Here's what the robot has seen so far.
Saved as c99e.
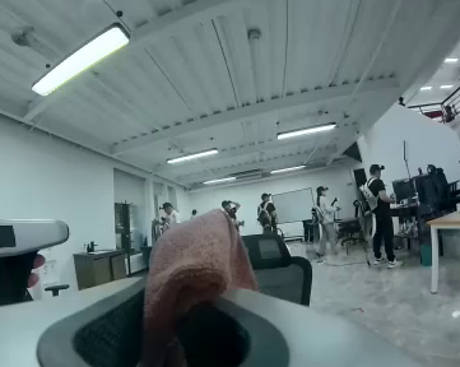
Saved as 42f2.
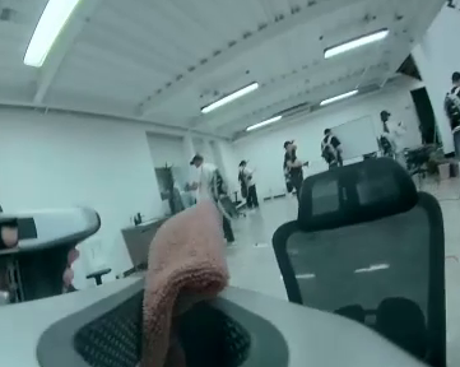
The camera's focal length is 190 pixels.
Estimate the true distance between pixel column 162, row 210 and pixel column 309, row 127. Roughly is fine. Somewhere around 4.6 meters.
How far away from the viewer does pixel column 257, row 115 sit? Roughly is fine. Its depth is about 5.8 meters.
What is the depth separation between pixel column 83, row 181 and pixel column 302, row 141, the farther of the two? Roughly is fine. 3.4 meters.
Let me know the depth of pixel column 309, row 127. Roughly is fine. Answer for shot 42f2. 5.6 meters, roughly.
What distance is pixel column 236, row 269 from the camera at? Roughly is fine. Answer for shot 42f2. 2.4 meters, roughly.
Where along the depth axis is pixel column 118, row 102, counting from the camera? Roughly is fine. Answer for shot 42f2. Pixel column 118, row 102 sits about 2.9 meters away.
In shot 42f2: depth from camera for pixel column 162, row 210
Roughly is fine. It's 3.7 meters away.
